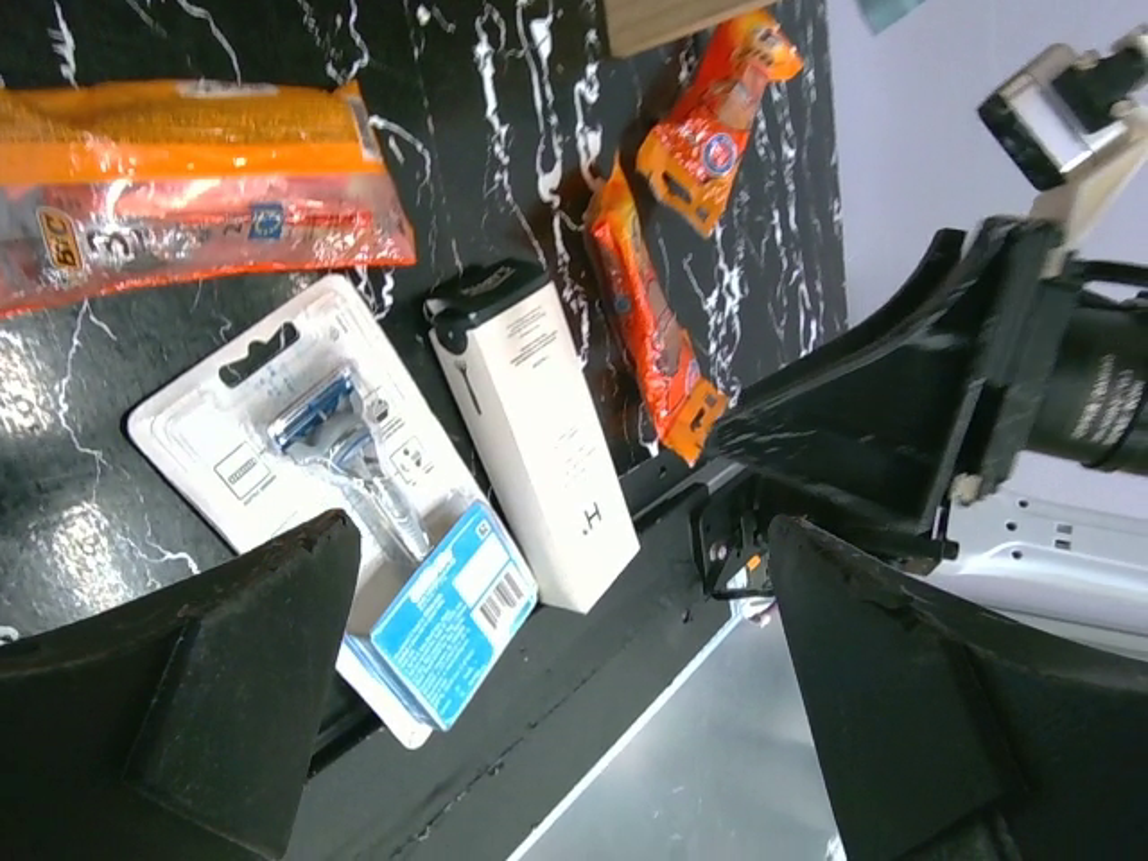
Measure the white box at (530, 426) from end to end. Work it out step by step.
Actual span ~ 18.3 cm
Opposite edges: (478, 270), (591, 607)
Span in the image = sqrt((591 - 478)**2 + (607 - 270)**2) = 355 px
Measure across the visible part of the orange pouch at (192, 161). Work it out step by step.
Actual span ~ 6.0 cm
Opposite edges: (183, 82), (207, 277)
Span in the image = sqrt((207 - 183)**2 + (277 - 82)**2) = 196 px
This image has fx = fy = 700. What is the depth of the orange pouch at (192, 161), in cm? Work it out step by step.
Depth = focal length * actual span / span in the image = 700 * 6.0 / 196 = 21.4 cm
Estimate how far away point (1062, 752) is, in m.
0.062
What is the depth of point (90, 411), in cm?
22.3
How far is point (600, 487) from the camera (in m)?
0.372
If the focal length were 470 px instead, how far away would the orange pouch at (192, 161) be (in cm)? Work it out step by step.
Depth = focal length * actual span / span in the image = 470 * 6.0 / 196 = 14.4 cm
